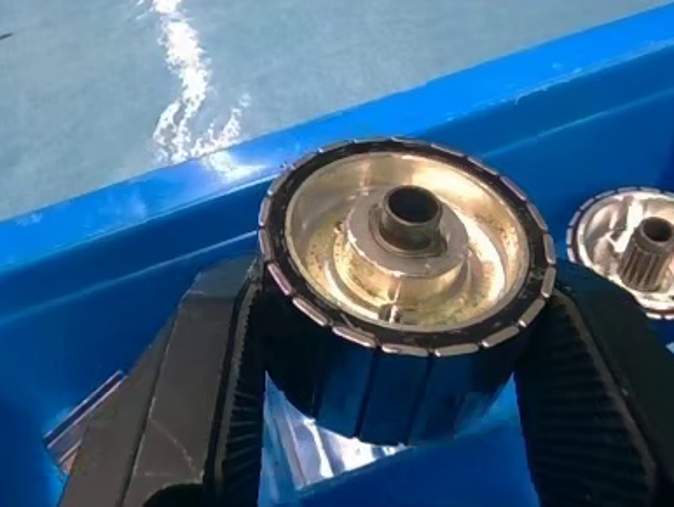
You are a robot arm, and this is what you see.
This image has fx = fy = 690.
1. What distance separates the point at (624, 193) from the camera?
16.0 centimetres.
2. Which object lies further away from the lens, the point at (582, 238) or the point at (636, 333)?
The point at (582, 238).
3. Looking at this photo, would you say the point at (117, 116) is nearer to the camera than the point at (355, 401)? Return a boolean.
False
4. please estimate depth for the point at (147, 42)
26.3 centimetres.
